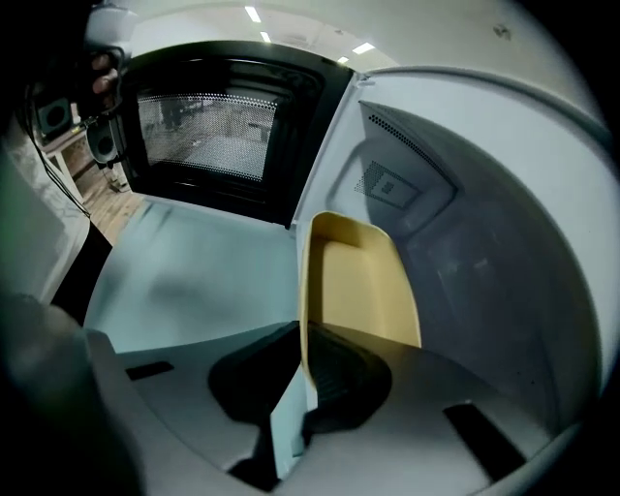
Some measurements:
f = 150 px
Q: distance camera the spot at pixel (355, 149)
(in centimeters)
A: 15 cm
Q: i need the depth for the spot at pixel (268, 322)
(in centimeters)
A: 18 cm
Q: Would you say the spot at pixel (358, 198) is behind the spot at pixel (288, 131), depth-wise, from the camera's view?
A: Yes
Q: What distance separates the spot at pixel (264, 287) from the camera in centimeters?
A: 20 cm
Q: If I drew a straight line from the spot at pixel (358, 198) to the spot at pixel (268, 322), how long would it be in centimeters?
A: 23 cm
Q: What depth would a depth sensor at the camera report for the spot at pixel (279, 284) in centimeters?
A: 21 cm
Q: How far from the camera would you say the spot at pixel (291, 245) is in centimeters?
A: 25 cm
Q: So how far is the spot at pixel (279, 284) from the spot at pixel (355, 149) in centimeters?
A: 21 cm
